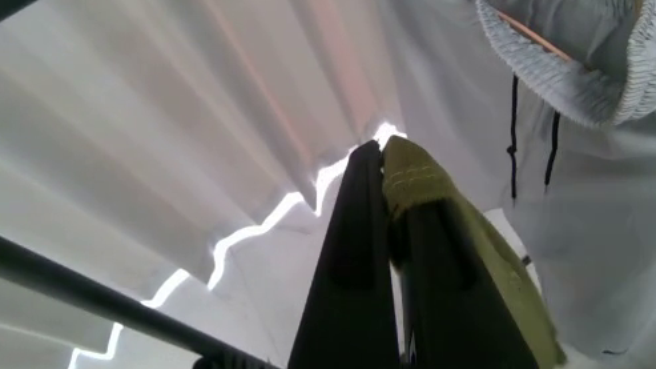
What is the distance between the camera and point x=12, y=159? No need to be exact. Tell me briefly.
Point x=12, y=159 lies at roughly 90 centimetres from the camera.

Calculate the distance from point x=386, y=88 to point x=241, y=243. No need to be exact. Answer in a sentence.
In the real scene, point x=386, y=88 and point x=241, y=243 are separated by 69 centimetres, point to point.

Is point x=92, y=103 in excess of 40 centimetres from the lens?
yep

Are the camera and point x=241, y=243 separated by more than 300 centimetres?
nope

I'm trying to tell which is farther from the camera, point x=181, y=101 or point x=386, y=88. Answer in a sentence.
In terms of distance to the camera, between point x=181, y=101 and point x=386, y=88 the larger belongs to point x=386, y=88.

which one closer to camera, point x=326, y=163 or point x=108, y=83? Answer in a sentence.
Of point x=108, y=83 and point x=326, y=163, the one nearer the lens is point x=108, y=83.

